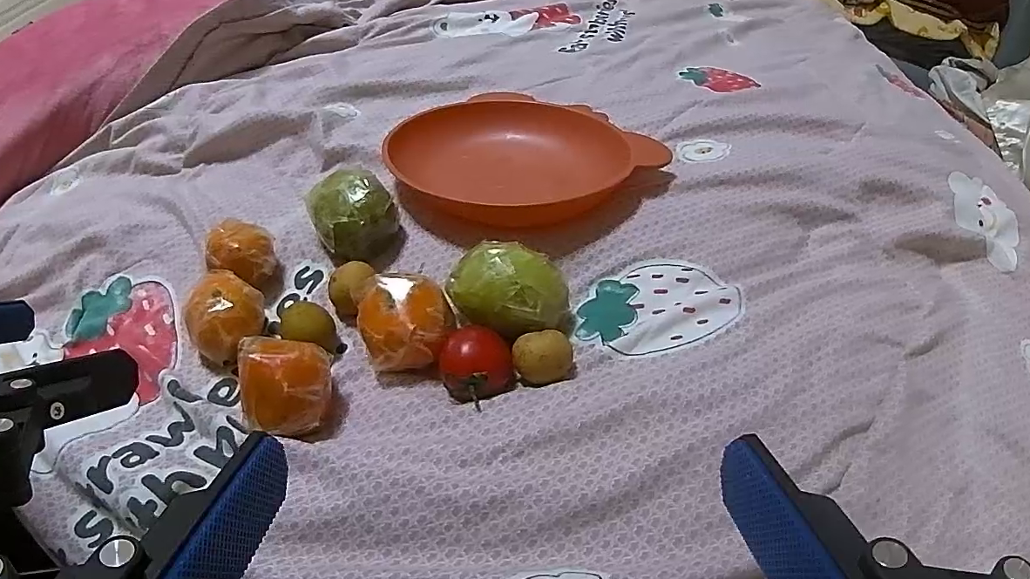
If a laser pointer's dot moved from the small red tomato-like fruit at column 473, row 364 to the green fruit at column 303, row 320 on a screen displaying this picture, would it travel left or right? left
If the arm picks up the green fruit at column 303, row 320 and sets it down on the small red tomato-like fruit at column 473, row 364, is its sideways motion in the image rightward? yes
